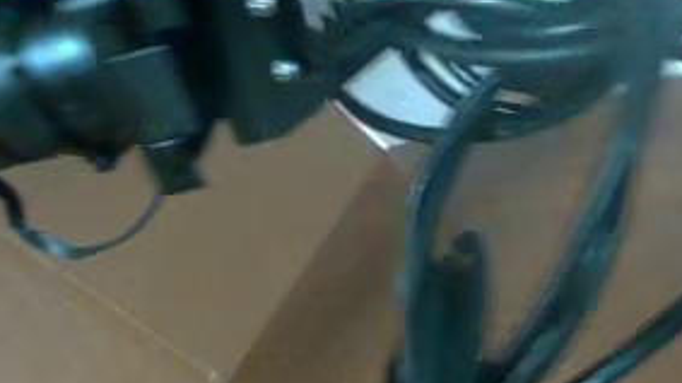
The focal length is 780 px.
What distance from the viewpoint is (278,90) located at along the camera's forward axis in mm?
237

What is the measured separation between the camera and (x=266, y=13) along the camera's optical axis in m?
0.23

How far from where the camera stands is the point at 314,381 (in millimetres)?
868

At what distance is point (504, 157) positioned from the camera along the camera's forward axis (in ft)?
2.85

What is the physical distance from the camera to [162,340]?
1.02 meters

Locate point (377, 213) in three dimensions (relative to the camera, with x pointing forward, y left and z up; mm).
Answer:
(1047, -50, -30)

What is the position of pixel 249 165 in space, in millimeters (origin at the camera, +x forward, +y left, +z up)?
(1100, 124, 35)

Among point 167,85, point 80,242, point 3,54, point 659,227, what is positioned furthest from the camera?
point 80,242

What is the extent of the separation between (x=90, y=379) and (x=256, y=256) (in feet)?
0.87

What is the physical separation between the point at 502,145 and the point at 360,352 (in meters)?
0.29

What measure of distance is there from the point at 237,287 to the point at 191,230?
0.10m

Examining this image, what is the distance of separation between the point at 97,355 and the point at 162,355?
80 mm

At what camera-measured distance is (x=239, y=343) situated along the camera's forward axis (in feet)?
3.51

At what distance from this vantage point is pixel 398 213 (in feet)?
3.25

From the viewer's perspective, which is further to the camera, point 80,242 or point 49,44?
point 80,242

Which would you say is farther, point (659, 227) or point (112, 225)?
point (112, 225)

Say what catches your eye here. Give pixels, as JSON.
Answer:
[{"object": "cables", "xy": [526, 172]}]

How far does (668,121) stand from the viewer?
67.0 cm
